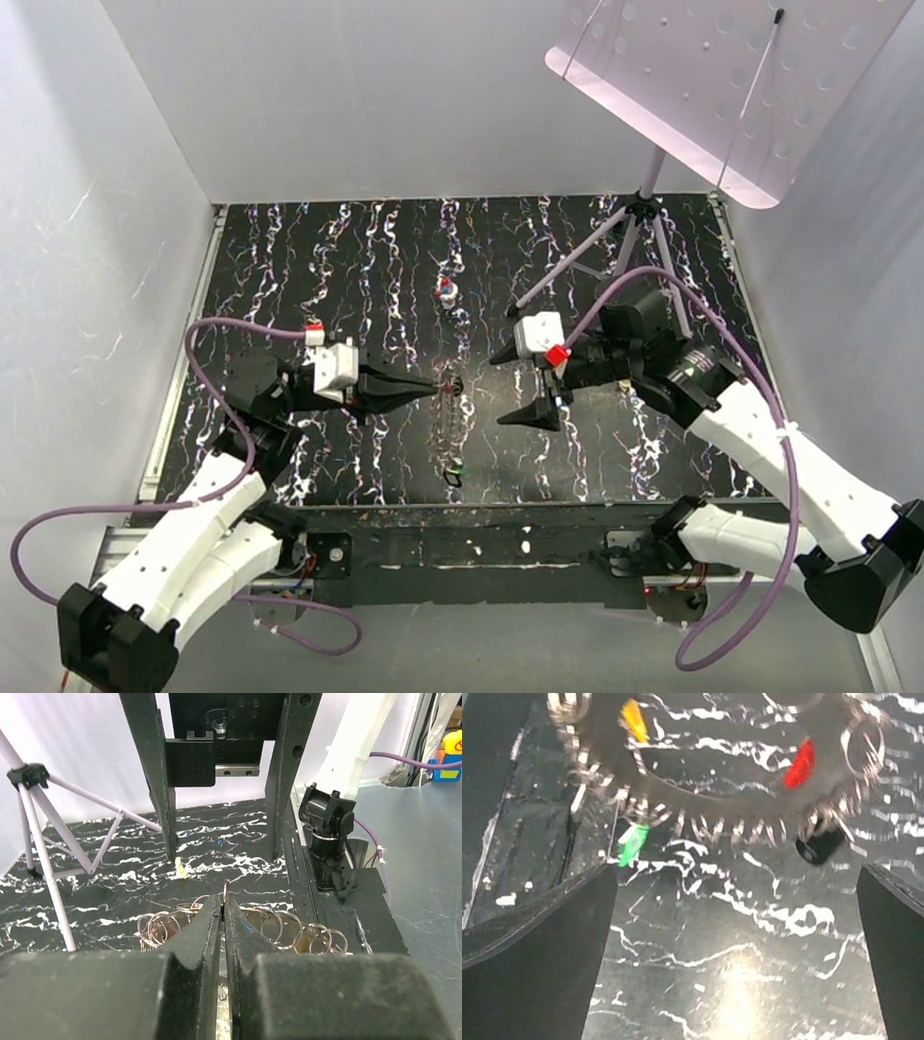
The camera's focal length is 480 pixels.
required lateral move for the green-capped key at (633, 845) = left
